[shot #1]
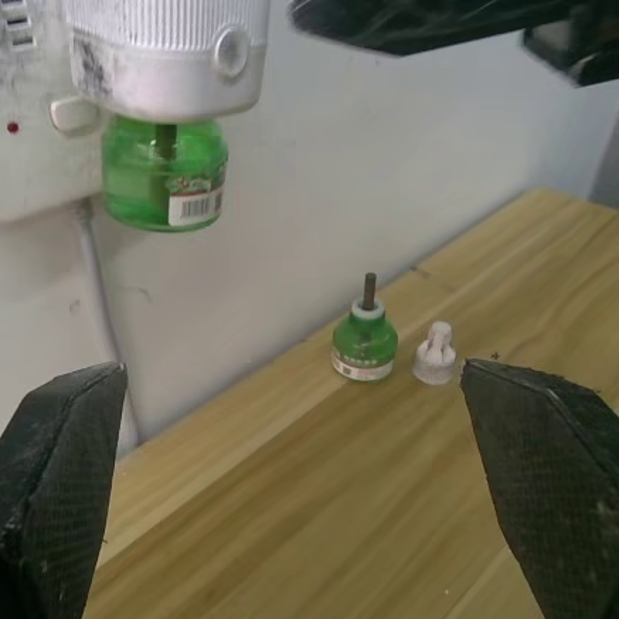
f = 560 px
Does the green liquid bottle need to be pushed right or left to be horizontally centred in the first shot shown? Right.
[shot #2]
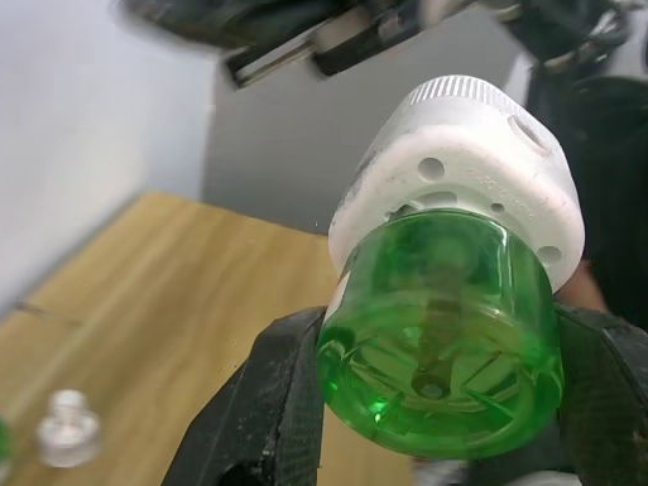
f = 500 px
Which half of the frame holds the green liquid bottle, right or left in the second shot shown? Right.
